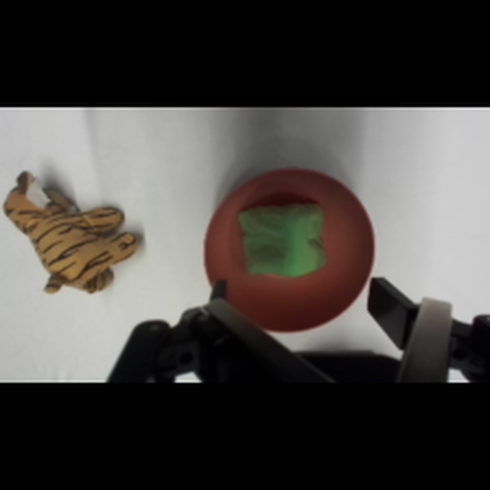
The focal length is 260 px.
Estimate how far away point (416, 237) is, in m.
0.325
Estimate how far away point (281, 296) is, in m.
0.325
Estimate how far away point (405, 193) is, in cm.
31.3
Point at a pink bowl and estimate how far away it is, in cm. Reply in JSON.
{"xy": [261, 300], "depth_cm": 31.6}
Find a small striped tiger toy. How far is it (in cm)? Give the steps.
Position in the image: (68, 235)
Endpoints: (11, 221), (116, 263)
Apparent size = sqrt((116 - 11)^2 + (263 - 221)^2) = 113 px
True size: about 11.3 cm
Distance = focal length * true size / apparent size = 260 * 11.3 / 113 = 26.0 cm
